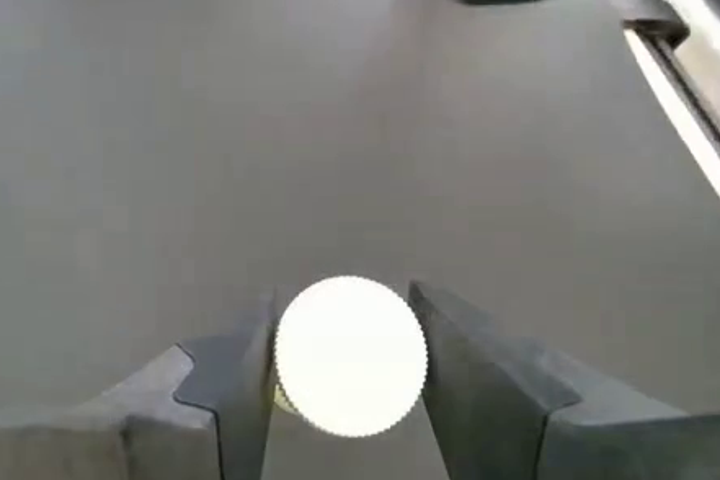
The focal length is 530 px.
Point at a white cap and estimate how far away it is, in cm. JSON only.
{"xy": [348, 337], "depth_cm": 9.0}
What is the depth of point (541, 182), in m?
0.240
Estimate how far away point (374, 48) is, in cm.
27.1
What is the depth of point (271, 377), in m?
0.093
